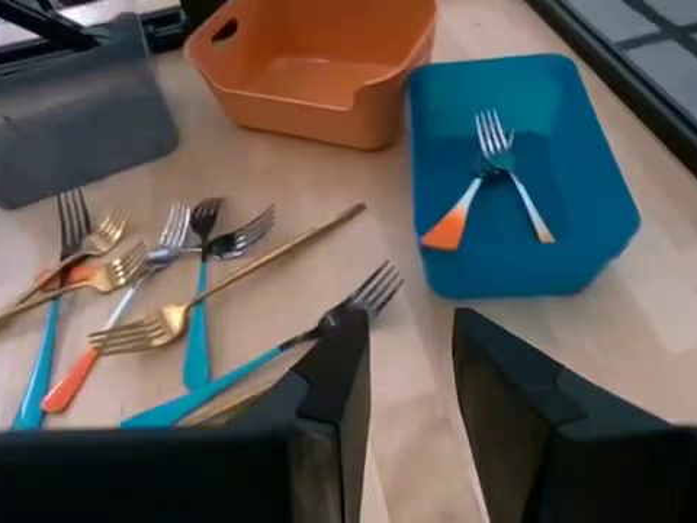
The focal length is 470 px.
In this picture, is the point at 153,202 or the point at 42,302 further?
the point at 153,202

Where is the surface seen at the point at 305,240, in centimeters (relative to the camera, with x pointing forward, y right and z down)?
(36.8, -3.3, -1.6)

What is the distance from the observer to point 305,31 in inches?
19.87

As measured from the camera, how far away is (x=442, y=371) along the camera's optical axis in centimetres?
29.2

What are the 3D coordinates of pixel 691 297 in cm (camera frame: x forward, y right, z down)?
(29.7, 22.1, 2.3)

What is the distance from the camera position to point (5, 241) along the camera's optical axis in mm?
417

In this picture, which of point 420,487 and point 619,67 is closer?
point 420,487

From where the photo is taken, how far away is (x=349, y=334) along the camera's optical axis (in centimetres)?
9.0

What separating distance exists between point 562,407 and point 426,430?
0.22m

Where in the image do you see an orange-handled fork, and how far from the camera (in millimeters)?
(459, 211), 292 millimeters

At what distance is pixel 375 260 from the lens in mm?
349

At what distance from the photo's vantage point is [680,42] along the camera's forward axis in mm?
1768

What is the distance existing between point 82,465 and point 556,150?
0.41 m

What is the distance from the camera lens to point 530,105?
38.4 cm

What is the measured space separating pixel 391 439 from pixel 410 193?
0.637 feet

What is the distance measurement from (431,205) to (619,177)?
0.14 meters

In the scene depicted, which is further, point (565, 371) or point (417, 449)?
point (417, 449)

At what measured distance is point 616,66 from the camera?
418mm
